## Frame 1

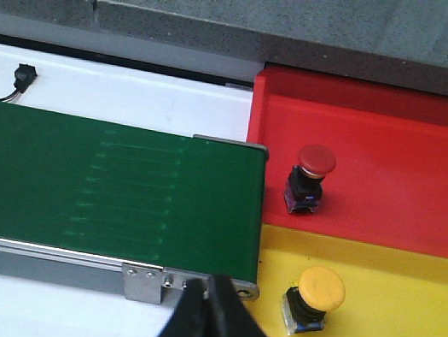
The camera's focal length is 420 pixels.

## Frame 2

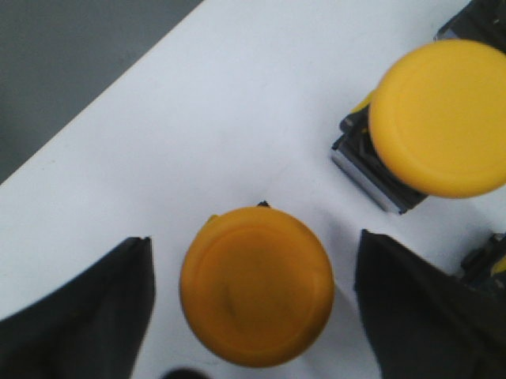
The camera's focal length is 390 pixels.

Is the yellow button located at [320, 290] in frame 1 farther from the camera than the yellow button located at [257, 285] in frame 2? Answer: Yes
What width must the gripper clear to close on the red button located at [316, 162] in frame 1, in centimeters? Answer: 3.7 cm
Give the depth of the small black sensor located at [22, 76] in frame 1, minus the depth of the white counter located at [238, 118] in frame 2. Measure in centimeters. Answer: 36.7 cm
